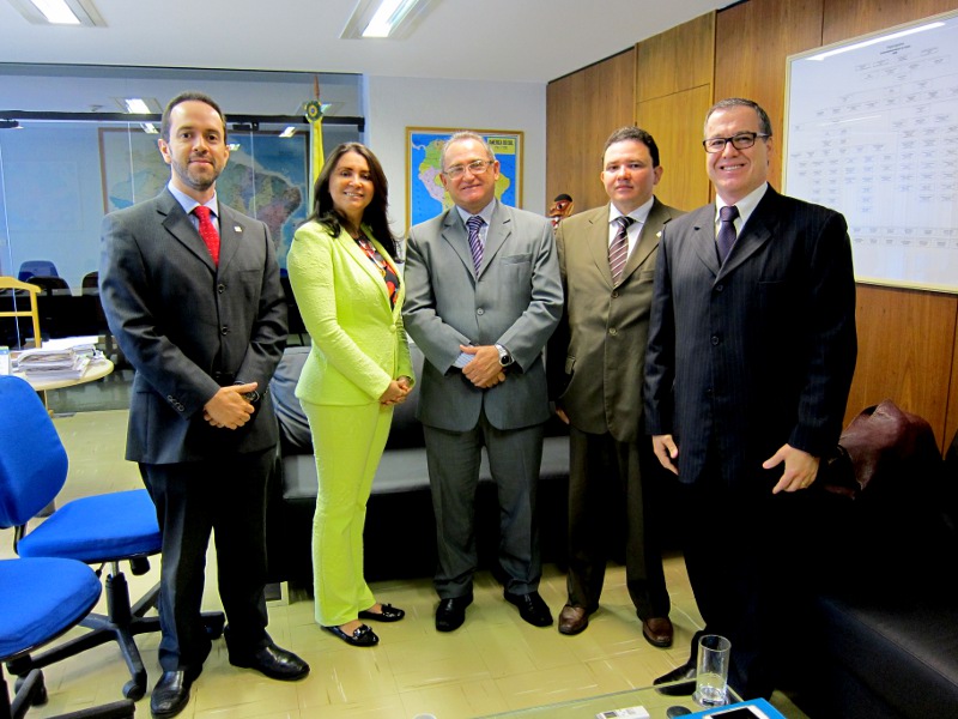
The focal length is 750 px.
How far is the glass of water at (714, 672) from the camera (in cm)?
161.1
